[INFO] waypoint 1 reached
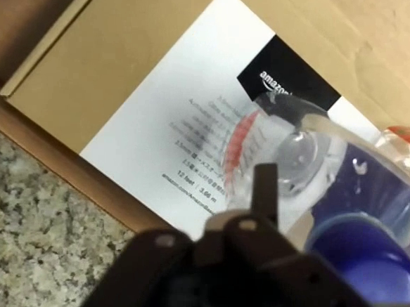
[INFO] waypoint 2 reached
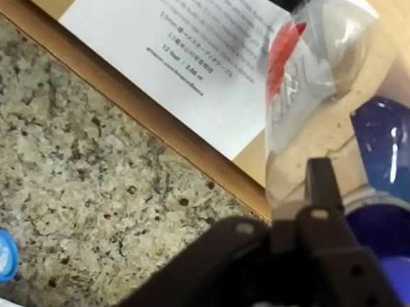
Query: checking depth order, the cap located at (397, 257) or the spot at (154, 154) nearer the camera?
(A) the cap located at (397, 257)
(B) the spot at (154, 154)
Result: (A) the cap located at (397, 257)
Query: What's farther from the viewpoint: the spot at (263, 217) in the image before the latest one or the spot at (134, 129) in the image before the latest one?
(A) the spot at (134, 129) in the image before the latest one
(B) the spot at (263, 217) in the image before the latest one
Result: (A) the spot at (134, 129) in the image before the latest one
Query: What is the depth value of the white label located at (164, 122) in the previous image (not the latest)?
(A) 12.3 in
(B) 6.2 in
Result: (A) 12.3 in
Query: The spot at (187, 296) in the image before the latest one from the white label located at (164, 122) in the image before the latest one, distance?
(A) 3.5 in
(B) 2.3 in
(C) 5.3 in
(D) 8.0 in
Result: (D) 8.0 in
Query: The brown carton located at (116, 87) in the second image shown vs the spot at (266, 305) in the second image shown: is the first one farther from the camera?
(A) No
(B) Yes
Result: (B) Yes
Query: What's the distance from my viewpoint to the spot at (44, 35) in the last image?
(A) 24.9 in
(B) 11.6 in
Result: (B) 11.6 in
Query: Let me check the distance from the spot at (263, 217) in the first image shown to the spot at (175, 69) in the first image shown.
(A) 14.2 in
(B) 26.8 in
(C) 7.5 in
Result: (C) 7.5 in
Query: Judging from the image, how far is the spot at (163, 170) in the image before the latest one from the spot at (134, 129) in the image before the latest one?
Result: 1.2 in
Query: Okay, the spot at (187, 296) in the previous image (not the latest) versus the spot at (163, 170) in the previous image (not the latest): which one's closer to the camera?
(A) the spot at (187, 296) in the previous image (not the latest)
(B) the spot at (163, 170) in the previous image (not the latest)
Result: (A) the spot at (187, 296) in the previous image (not the latest)
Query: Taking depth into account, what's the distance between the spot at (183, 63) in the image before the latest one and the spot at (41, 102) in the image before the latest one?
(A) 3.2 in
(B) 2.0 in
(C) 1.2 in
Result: (A) 3.2 in
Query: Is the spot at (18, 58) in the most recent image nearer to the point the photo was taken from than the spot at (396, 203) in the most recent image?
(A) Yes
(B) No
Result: (B) No
